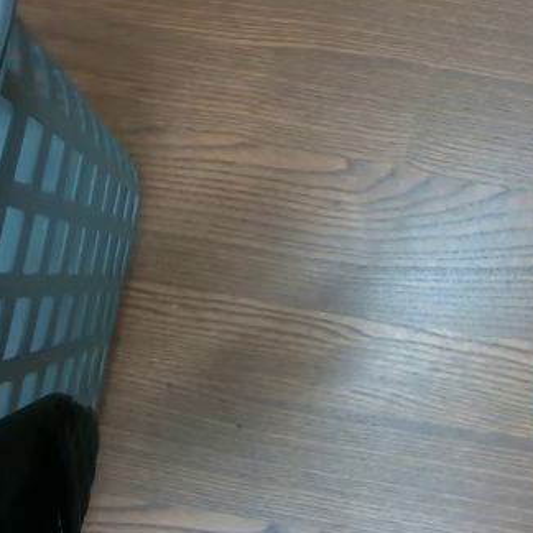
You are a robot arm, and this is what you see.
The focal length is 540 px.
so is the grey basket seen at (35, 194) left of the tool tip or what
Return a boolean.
True
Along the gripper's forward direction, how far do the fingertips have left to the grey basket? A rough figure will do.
Roughly 132 millimetres.
